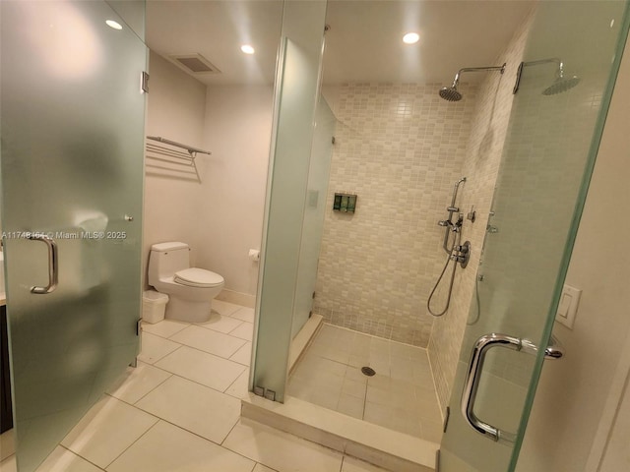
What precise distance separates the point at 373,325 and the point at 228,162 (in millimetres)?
2389

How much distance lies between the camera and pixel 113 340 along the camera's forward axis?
155cm

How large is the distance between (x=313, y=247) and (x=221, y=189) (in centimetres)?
139

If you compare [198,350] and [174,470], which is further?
[198,350]

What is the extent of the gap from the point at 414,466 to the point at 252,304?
2105mm

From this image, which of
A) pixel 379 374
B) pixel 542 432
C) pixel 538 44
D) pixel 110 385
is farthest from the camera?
pixel 379 374

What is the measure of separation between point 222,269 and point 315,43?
2.48m

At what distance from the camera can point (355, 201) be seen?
2373 mm

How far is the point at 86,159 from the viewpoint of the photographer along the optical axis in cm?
121

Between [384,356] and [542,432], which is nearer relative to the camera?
[542,432]

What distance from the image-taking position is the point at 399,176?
2.24m

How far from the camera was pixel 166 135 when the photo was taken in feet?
7.85

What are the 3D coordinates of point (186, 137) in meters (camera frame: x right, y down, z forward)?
(-1.40, -1.08, 2.61)

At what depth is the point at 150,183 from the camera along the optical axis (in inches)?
90.4

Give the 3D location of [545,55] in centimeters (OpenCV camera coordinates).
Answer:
(76, -59, 79)

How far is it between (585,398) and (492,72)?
2.02 meters

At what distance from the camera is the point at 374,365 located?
6.58ft

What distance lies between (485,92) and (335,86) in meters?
1.27

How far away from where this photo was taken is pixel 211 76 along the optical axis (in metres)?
2.50

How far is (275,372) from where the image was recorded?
1.43 m

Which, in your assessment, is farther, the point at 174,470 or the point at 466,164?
the point at 466,164

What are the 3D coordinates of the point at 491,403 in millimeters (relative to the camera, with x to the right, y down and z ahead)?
(538, 511, 730)

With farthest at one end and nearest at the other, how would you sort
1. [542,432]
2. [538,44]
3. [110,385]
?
[110,385] > [538,44] > [542,432]
